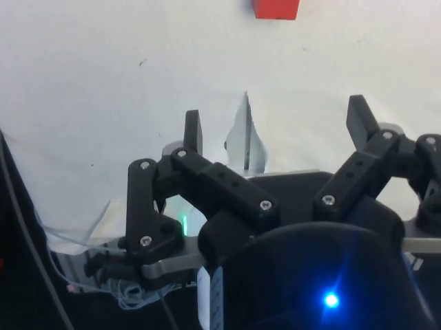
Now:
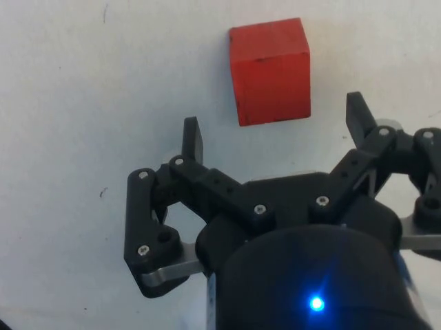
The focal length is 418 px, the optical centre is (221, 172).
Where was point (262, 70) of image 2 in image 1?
out of view
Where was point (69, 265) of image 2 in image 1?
[95, 122]
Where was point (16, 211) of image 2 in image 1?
[74, 66]
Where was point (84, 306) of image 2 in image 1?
[92, 163]
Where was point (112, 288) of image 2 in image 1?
[120, 148]
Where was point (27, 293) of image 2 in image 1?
[52, 144]
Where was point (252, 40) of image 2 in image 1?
out of view
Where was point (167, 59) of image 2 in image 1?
out of view
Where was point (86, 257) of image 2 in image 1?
[110, 116]
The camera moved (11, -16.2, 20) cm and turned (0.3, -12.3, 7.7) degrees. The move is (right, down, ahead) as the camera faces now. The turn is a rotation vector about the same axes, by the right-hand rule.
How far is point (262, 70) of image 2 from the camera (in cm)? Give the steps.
Same point in image 1: out of view, so can't triangulate
Depth ≈ 25.9 cm
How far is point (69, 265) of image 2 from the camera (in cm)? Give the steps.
Same point in image 1: (95, 122)
Lens distortion: small
With the camera's turn undone = (95, 122) rotated by (-0.3, 12.3, -7.7) degrees = (183, 137)
Disparity in y = 137 − 265 = -128 px
Pixels from centre = 137 − 172 = -35 px
Depth = (focal length × move down − pixels from centre × move ahead) ÷ disparity = (418 × (-16.2) − (-35) × 20) ÷ (-128) = (-6771.6 − (-700)) ÷ (-128) = -6071.6 ÷ (-128) = 47.4 cm
